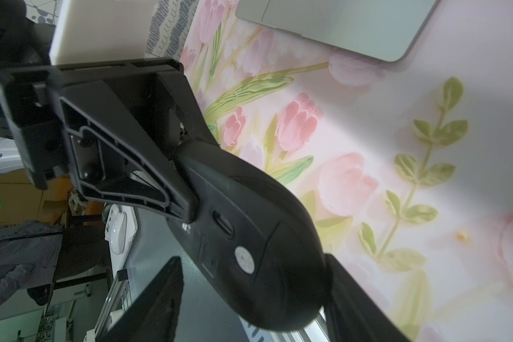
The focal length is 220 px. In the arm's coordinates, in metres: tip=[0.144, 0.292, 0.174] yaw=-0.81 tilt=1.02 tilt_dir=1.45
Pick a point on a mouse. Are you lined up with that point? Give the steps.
Mouse: at (243, 222)
Spot straight below the gripper: (250, 268)
Offset right in the image ≈ 0.009 m, after correcting for the viewing angle (in raw pixels, the point is left of the landing spot)
Offset up in the image ≈ 0.019 m
Image right, in the arm's axes = (cos(yaw), sin(yaw)) = (cos(-0.81), sin(-0.81)) = (0.689, -0.724)
Image up, in the arm's axes = (-sin(yaw), cos(yaw)) = (0.724, 0.689)
Move = offset right × image right + offset up × image up = 0.009 × (0.689, -0.724) + 0.019 × (0.724, 0.689) = (0.020, 0.007) m
New position = tip + move = (0.144, 0.292) + (0.020, 0.007) = (0.164, 0.299) m
Distance to move = √(0.020² + 0.007²) = 0.021 m
Lined up (within 0.02 m)? 0.021 ≥ 0.02, so no
